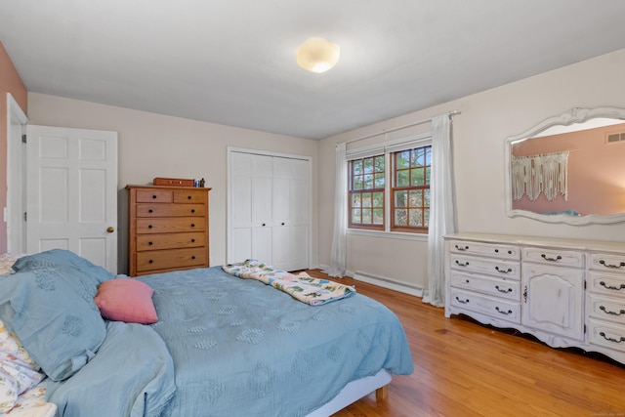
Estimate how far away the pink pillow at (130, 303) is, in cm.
145.9
